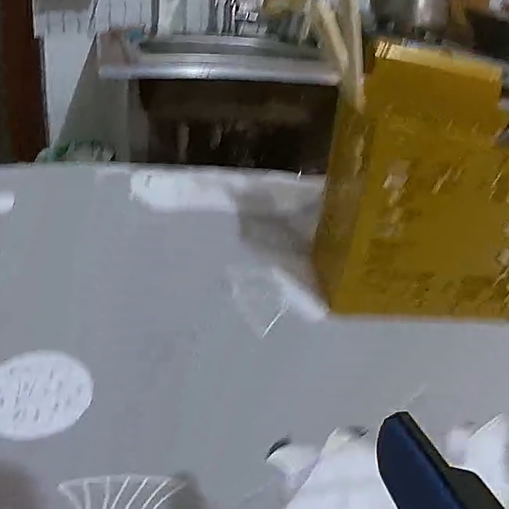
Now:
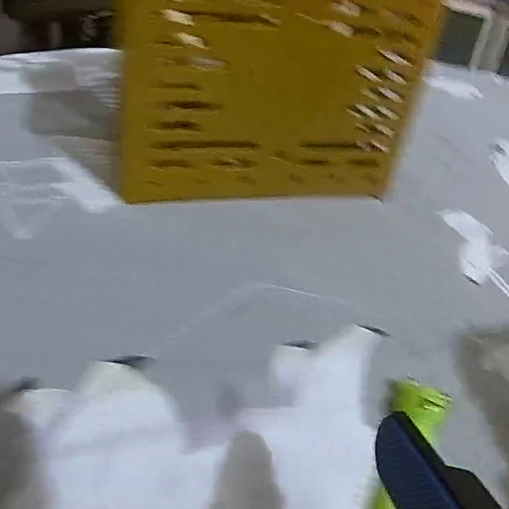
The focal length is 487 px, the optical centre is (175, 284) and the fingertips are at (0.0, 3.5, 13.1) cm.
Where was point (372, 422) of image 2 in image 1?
out of view
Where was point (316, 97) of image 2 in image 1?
[476, 244]
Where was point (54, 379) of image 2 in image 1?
[303, 440]
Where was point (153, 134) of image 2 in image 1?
[363, 265]
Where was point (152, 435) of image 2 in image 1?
[373, 482]
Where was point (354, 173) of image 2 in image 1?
[495, 301]
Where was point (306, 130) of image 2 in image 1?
[467, 268]
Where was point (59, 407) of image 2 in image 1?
[308, 460]
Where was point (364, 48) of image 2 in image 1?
out of view
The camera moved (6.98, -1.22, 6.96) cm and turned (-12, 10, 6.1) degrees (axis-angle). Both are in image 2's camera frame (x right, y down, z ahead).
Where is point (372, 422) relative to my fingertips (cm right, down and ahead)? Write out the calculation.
Same point in image 1: out of view, so can't triangulate
Depth ≈ 16.3 cm
Right of the camera ≈ 7.2 cm
Down from the camera ≈ 5.1 cm
Offset = (right, down, depth) − fingertips = (7.2, 5.1, 16.3) − (0.0, 3.5, 13.1) = (7.2, 1.6, 3.2) cm
Between the fingers? no
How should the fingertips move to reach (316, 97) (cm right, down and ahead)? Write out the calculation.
Same point in image 1: (476, 244)
Lens distortion: too large to triangulate
Depth ≈ 20.8 cm
Right of the camera ≈ 6.5 cm
Down from the camera ≈ -8.7 cm
Offset = (right, down, depth) − fingertips = (6.5, -8.7, 20.8) − (0.0, 3.5, 13.1) = (6.5, -12.2, 7.7) cm
Between the fingers? no
